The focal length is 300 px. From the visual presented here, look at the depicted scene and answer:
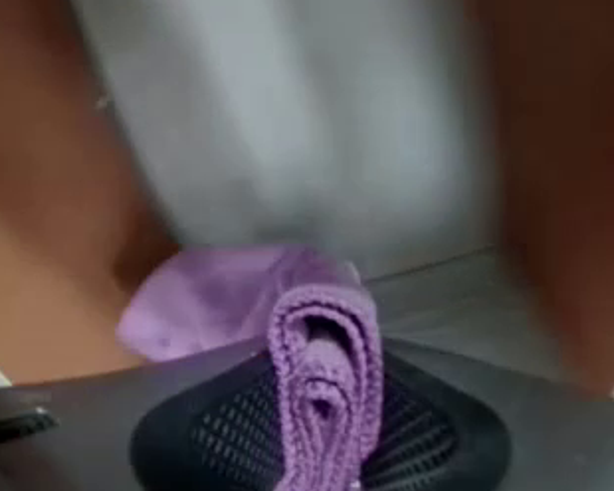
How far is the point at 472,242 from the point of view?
7.18 inches

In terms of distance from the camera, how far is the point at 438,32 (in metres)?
0.111

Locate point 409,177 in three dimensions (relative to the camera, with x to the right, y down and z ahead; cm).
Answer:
(5.8, -3.8, 16.0)

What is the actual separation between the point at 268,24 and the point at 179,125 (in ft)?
0.259

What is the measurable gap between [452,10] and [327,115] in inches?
3.30

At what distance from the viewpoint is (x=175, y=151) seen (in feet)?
0.562

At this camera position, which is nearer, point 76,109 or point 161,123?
point 76,109

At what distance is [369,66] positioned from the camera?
12.7cm

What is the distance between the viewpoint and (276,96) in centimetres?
14.3

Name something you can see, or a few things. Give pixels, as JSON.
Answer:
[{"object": "folded purple cloth", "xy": [327, 404]}]

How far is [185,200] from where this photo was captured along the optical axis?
191 millimetres

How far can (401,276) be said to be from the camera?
202 millimetres

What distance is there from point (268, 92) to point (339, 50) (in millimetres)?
44

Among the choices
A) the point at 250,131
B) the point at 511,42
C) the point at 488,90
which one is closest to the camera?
the point at 511,42

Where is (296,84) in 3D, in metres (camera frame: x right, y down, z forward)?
(-0.007, -0.082, 0.138)

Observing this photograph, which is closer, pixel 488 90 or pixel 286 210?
pixel 488 90

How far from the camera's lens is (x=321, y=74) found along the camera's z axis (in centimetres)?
13.3

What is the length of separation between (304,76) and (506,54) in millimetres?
99
